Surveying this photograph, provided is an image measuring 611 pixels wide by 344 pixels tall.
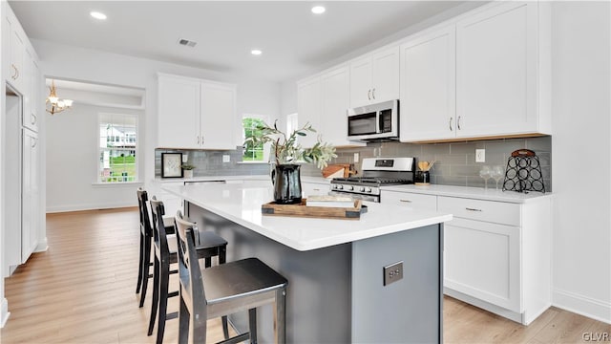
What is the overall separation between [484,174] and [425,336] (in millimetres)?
1783

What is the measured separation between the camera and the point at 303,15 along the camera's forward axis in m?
3.26

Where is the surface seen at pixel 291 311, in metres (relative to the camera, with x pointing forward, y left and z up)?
(1.50, 0.06, -0.65)

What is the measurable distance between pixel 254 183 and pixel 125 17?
7.34ft

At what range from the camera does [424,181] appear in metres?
3.23

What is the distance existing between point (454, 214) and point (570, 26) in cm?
160

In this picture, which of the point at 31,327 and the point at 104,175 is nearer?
the point at 31,327

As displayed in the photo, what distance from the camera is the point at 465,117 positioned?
2676 mm

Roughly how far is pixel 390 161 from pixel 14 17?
379cm

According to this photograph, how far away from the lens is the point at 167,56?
4.52 metres

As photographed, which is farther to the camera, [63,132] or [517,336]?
[63,132]

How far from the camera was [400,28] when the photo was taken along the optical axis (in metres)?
3.56

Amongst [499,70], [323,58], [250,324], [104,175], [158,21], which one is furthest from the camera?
[104,175]

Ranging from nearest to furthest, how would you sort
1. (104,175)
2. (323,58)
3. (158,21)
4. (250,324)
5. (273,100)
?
(250,324)
(158,21)
(323,58)
(273,100)
(104,175)

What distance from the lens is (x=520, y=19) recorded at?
2.31 meters

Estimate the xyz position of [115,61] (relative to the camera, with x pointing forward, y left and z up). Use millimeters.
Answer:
(4387, 2600, 1513)

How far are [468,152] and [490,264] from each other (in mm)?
1125

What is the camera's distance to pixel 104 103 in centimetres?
696

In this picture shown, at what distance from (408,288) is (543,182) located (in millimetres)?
1844

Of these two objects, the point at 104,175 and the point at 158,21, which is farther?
the point at 104,175

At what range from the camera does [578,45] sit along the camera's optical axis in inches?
90.7

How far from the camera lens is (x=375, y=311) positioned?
1241mm

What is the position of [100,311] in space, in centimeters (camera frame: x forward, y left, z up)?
(232, 149, -101)
